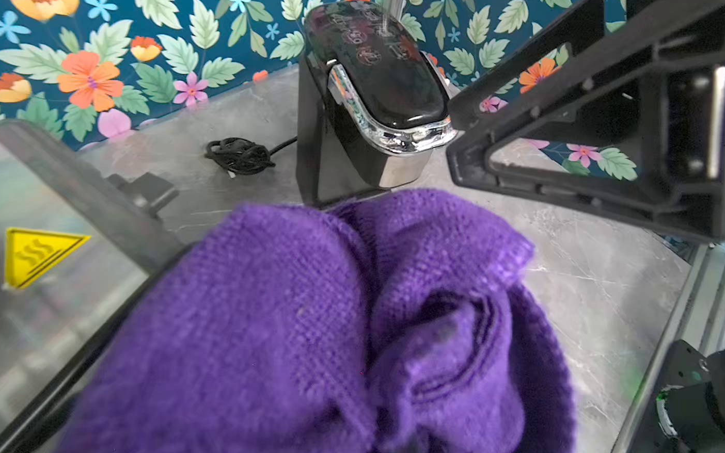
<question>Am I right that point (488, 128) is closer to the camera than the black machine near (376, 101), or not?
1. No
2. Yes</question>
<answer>2.</answer>
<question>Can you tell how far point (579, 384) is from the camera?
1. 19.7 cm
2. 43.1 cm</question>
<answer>2.</answer>
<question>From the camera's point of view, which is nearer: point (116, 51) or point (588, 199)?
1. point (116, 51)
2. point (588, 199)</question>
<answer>2.</answer>
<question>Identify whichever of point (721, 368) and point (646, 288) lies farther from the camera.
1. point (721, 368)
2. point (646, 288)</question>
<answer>2.</answer>
